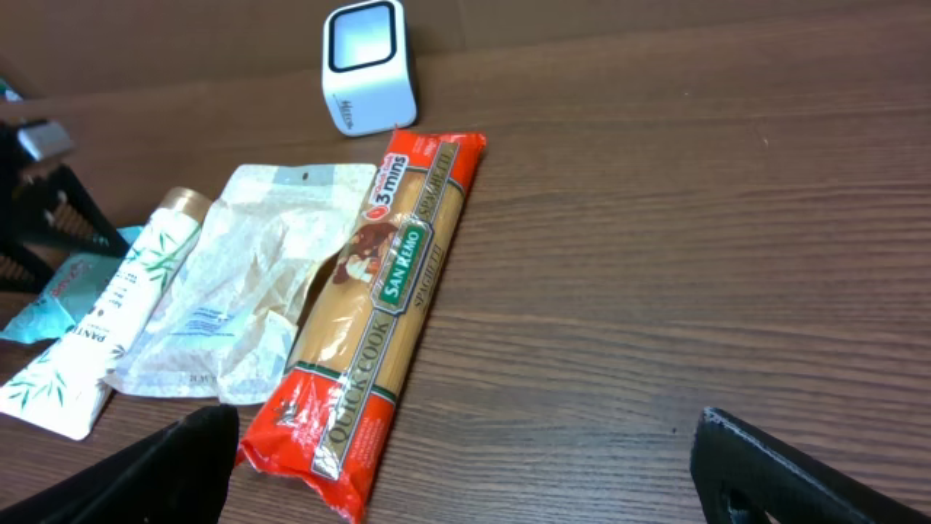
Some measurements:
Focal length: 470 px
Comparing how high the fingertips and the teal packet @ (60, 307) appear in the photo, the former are lower.
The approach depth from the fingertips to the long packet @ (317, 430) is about 13.0cm.
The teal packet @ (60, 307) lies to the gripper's left.
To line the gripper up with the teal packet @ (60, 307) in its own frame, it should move 33.1cm left and 12.4cm down.
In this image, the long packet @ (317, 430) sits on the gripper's left.
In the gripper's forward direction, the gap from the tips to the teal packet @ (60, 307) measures 25.8cm.
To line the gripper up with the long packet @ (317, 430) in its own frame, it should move 8.2cm left and 12.7cm down.
